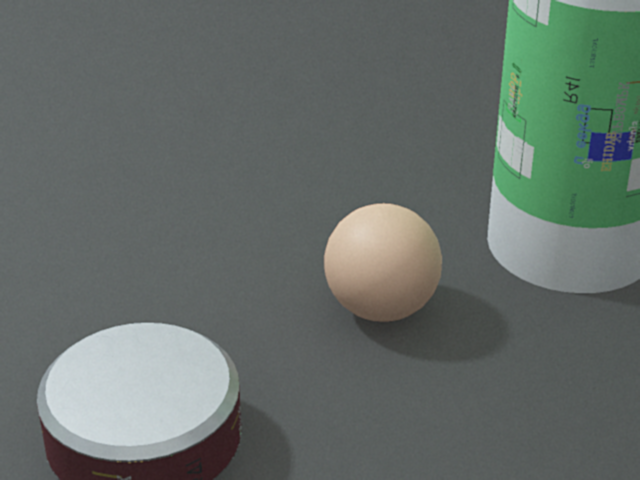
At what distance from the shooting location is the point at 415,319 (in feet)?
2.082

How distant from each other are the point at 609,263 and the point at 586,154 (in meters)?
0.067

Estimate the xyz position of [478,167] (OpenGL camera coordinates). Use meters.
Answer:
(0.091, 0.042, -0.747)

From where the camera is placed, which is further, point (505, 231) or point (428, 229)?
point (505, 231)

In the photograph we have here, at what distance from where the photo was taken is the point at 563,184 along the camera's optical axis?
61.7 cm

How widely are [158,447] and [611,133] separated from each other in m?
0.252

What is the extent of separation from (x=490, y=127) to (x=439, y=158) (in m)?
0.049

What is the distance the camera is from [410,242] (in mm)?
601

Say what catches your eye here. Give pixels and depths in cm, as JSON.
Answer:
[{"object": "can", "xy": [141, 406], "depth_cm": 53.3}]

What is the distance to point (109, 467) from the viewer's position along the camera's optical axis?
51.7cm

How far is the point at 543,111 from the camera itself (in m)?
0.603

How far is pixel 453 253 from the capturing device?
0.679 metres

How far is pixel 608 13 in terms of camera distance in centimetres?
56.2

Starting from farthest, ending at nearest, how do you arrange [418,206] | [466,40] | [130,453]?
[466,40], [418,206], [130,453]

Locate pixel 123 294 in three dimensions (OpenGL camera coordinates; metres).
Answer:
(-0.099, -0.027, -0.651)

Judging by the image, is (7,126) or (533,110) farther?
(7,126)

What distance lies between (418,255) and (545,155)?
78 millimetres

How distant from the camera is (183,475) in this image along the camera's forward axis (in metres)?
0.527
